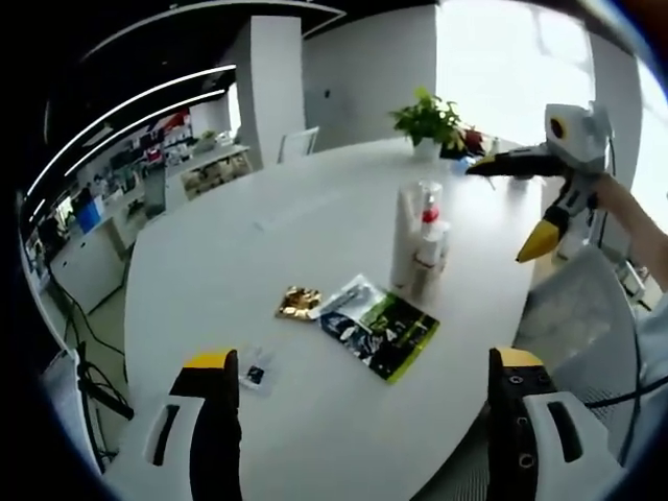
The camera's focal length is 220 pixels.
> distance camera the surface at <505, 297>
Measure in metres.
0.317 m
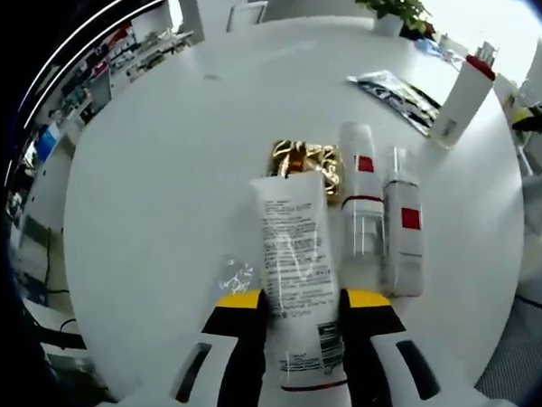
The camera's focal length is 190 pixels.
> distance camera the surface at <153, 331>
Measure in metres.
0.117 m
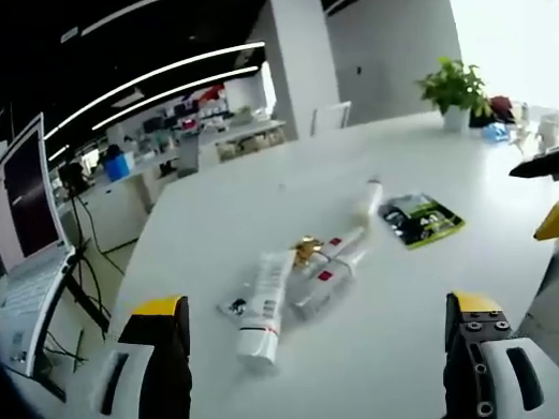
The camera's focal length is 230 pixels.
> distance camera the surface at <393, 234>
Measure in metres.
0.327 m
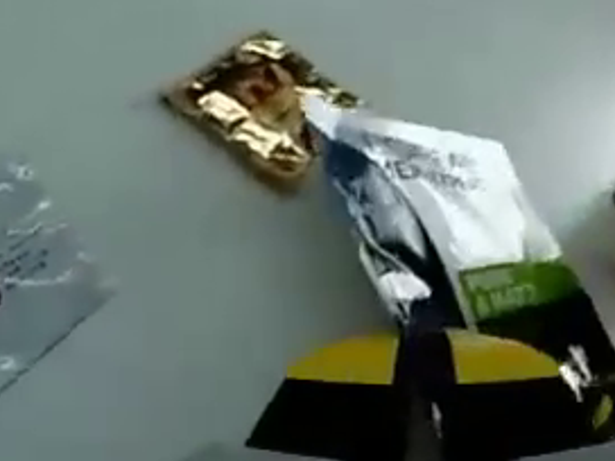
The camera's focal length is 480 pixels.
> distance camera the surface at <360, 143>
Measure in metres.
0.154 m
